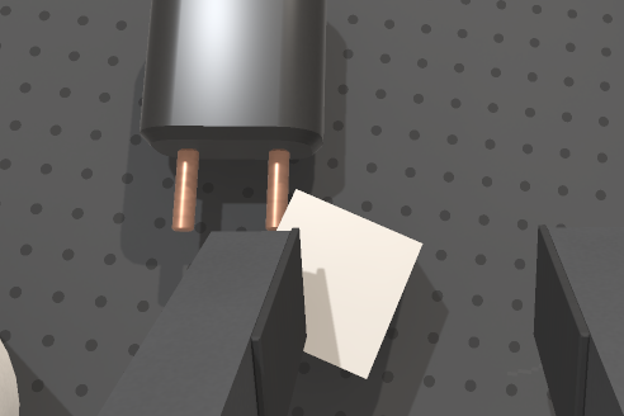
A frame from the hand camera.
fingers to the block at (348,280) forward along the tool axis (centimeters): 0.7
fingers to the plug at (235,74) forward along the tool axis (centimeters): 3.0
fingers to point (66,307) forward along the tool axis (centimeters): 2.3
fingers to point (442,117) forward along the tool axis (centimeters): 5.1
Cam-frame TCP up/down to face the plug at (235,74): up
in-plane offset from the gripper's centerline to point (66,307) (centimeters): left: 7.5 and down: 1.9
